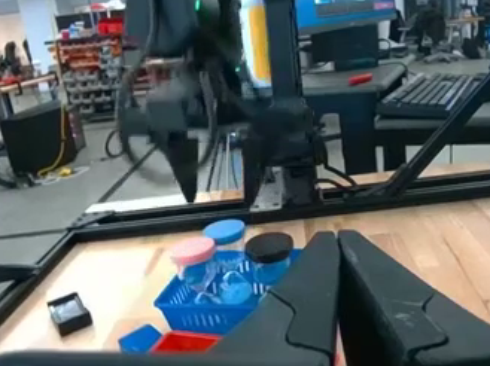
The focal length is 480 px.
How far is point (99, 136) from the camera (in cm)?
526.5
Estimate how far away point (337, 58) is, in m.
1.304
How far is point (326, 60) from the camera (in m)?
1.302
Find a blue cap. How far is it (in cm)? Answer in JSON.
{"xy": [227, 229], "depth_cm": 49.4}
